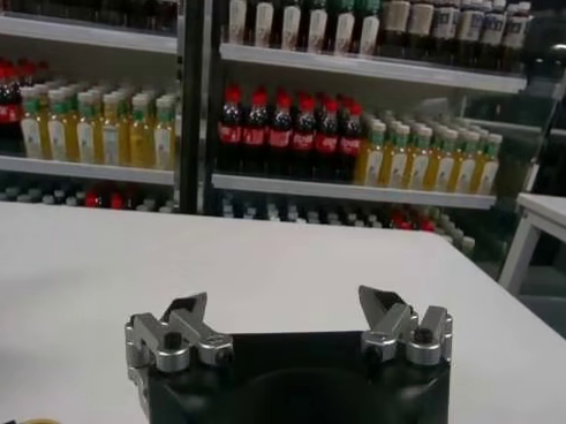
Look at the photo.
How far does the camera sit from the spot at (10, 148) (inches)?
About 42.2 in.
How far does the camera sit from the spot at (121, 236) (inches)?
About 21.2 in.
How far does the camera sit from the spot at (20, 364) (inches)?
About 12.2 in.
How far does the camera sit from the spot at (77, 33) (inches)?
About 38.5 in.
